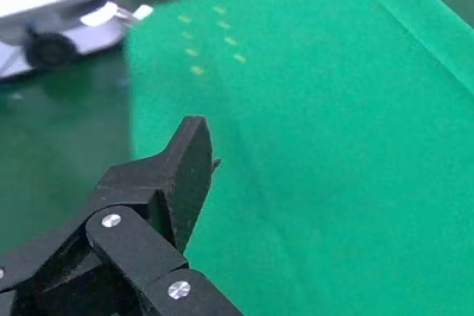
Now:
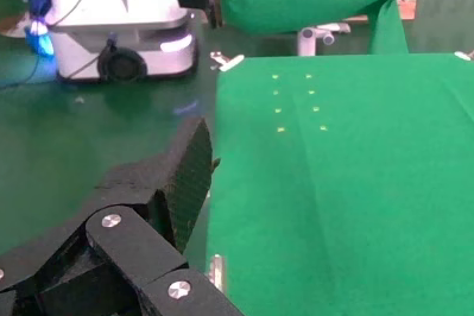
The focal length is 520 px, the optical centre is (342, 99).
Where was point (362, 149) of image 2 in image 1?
[284, 71]
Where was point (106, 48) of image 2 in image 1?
[27, 37]
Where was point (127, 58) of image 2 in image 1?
[53, 42]
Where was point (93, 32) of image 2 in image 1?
[7, 24]
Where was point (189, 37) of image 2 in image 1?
[111, 5]
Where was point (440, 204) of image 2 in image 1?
[369, 108]
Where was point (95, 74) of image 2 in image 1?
[25, 66]
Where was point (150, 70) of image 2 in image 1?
[81, 48]
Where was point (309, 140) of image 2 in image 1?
[228, 76]
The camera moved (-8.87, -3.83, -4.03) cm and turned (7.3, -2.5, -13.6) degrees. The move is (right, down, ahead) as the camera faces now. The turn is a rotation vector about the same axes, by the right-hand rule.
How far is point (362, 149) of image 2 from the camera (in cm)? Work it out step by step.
Match in image 1: (284, 71)
Lens distortion: small
With the camera's turn undone = (284, 71) rotated by (-7.3, 2.5, 13.6) degrees = (307, 127)
Shift in x = 307 - 362 = -55 px
Pixels from centre = 307 - 342 = -35 px
Depth = (focal length * move right - pixels from centre * move ahead) / shift = (520 * (-8.87) - (-35) * (-4.03)) / (-55) = (-4612.4 - 141.05) / (-55) = -4753.45 / (-55) = 86.4 cm
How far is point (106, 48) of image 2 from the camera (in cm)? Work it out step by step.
Match in image 1: (27, 37)
Lens distortion: small
With the camera's turn undone = (27, 37) rotated by (-7.3, 2.5, 13.6) degrees = (76, 37)
Shift in x = 76 - 106 = -30 px
Pixels from centre = 76 - 342 = -266 px
Depth = (focal length * move right - pixels from centre * move ahead) / shift = (520 * (-8.87) - (-266) * (-4.03)) / (-30) = (-4612.4 - 1071.98) / (-30) = -5684.38 / (-30) = 189.5 cm
